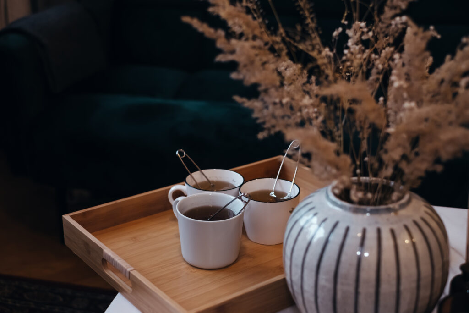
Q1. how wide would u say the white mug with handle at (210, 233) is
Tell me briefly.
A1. Roughly 10.0 cm.

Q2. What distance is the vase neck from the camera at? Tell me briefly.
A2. Maybe 80.8 cm.

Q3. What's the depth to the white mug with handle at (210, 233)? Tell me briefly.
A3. Around 96.0 cm.

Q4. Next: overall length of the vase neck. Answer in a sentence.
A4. It comes to about 8.6 cm.

